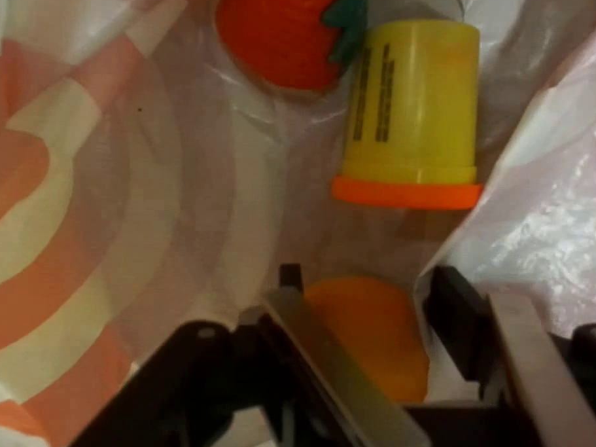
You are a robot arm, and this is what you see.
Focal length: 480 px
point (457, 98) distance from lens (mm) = 146
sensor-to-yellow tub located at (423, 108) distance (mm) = 144
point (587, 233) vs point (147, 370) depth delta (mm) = 72
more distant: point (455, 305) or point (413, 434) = point (455, 305)
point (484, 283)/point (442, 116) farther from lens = point (484, 283)
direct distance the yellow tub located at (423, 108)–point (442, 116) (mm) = 6
